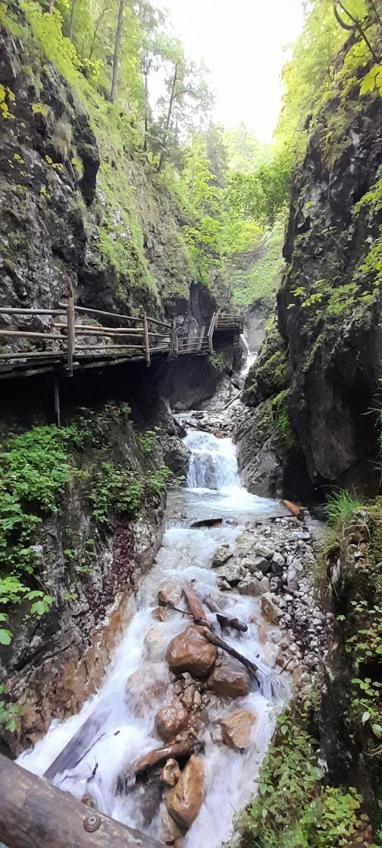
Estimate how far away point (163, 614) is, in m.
5.559
